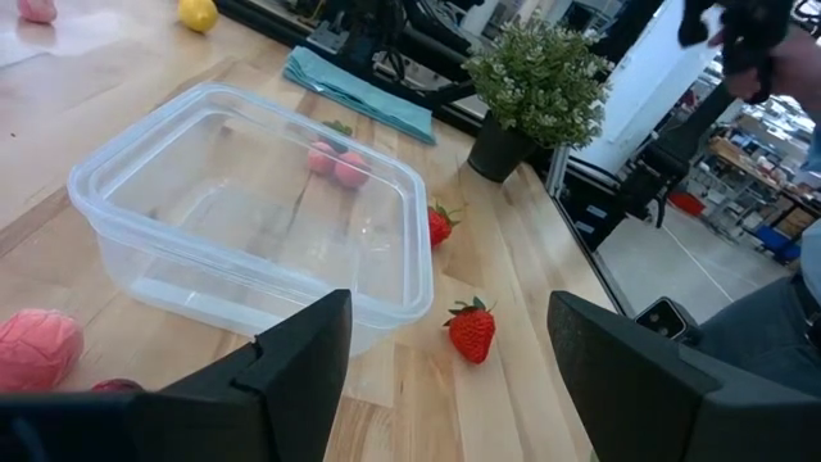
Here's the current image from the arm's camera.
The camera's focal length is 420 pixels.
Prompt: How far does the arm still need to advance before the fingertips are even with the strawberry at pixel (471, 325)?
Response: 15.8cm

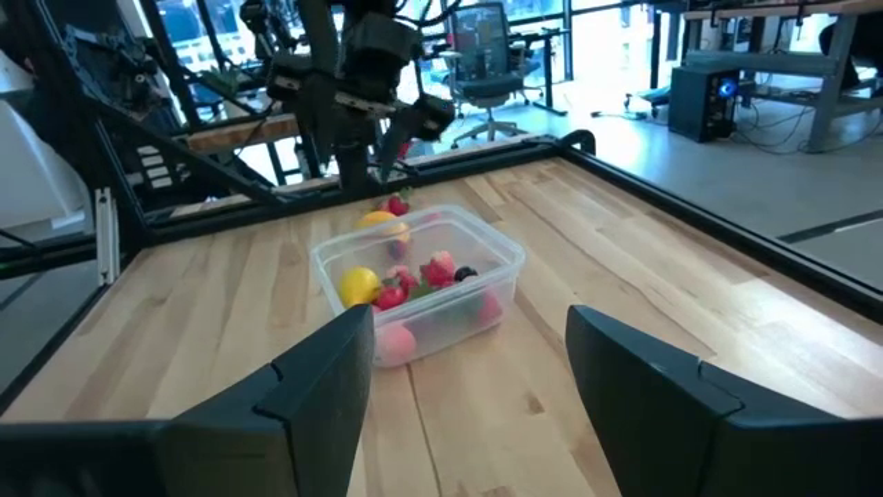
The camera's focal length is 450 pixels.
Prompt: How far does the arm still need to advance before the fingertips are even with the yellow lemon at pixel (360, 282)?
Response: 29.6cm

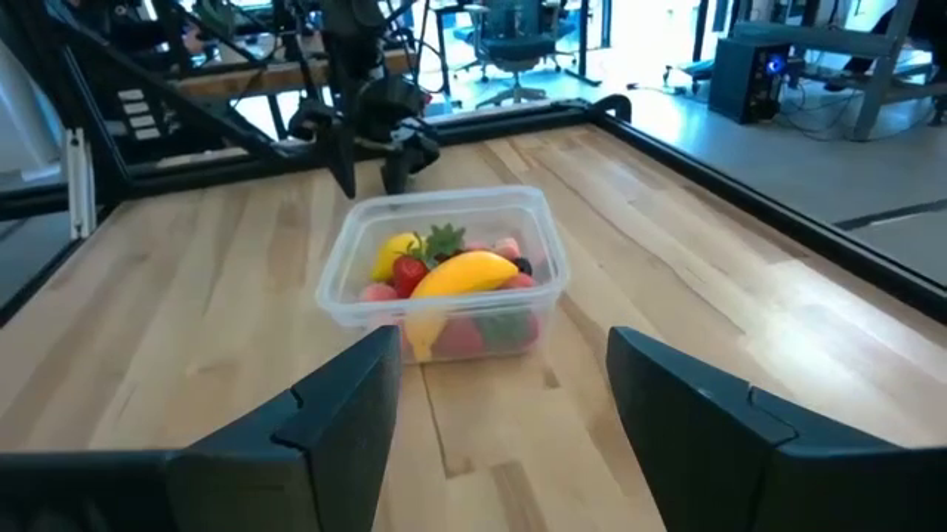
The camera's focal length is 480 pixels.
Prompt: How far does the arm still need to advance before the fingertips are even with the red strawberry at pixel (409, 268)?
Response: 25.5cm

